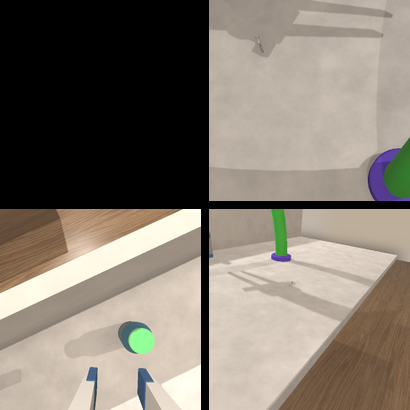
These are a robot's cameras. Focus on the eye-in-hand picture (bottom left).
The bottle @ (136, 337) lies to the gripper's right.
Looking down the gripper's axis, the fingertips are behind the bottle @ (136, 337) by 3.4 in.
